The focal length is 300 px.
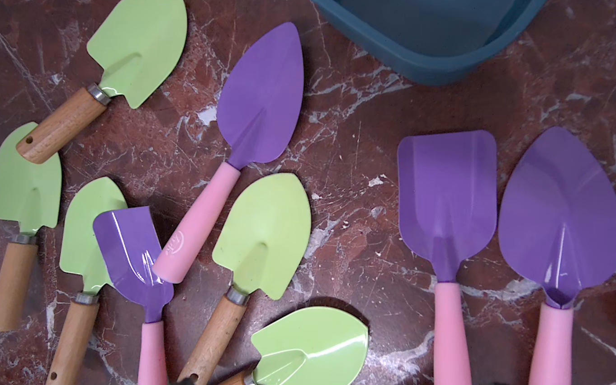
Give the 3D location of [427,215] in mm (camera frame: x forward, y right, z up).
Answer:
(226, 92, -17)

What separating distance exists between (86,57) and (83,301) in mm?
220

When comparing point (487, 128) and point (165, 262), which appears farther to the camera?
point (165, 262)

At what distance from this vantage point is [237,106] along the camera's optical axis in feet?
0.89

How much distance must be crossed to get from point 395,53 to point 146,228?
0.24m

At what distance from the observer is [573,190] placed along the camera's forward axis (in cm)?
18.6

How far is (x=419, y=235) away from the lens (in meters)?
0.23

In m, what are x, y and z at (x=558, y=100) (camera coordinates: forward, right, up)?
(0.205, 0.177, 0.061)

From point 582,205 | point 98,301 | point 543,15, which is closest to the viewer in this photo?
point 582,205

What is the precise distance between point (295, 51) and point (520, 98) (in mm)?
170

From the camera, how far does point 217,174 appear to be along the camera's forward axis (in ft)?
0.87

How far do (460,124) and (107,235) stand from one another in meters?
0.31

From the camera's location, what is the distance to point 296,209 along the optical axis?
256 mm

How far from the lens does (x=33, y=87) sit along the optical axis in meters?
0.35

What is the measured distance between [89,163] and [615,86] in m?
0.45

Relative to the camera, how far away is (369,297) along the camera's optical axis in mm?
242

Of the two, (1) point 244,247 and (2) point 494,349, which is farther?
(1) point 244,247

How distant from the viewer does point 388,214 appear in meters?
0.24

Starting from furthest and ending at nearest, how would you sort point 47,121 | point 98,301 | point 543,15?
point 98,301, point 47,121, point 543,15

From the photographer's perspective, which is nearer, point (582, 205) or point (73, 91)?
point (582, 205)

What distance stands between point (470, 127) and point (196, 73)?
23.5 centimetres

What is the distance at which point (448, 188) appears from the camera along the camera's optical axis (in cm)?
21.9

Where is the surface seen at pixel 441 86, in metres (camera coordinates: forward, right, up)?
(0.229, 0.102, 0.074)
